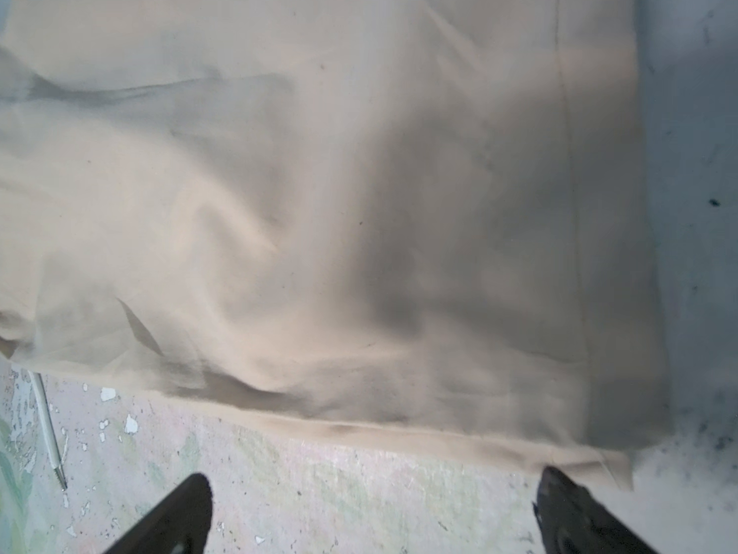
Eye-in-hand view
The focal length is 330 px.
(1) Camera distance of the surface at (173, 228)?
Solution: 7.2 inches
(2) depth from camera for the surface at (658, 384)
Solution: 4.4 inches
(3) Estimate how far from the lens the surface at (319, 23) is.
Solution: 5.6 inches
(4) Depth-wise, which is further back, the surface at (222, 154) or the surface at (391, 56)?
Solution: the surface at (222, 154)
